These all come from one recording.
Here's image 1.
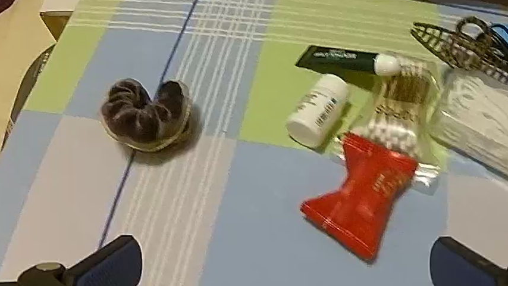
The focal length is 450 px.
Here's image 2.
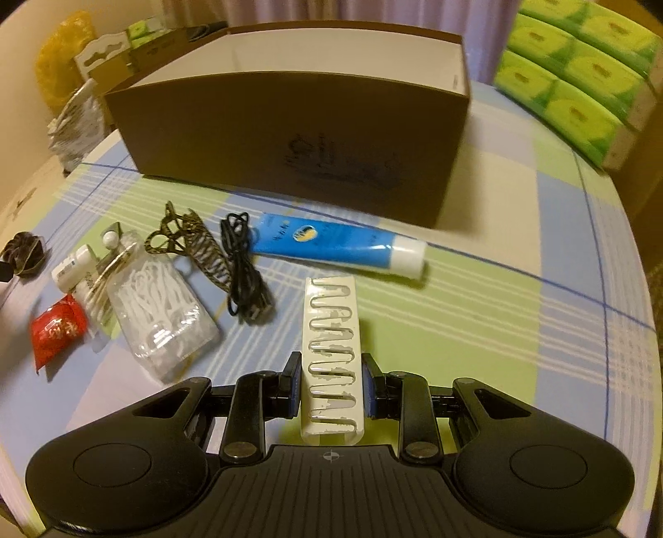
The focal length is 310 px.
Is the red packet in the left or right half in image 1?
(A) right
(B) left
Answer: A
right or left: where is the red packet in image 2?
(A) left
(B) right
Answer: A
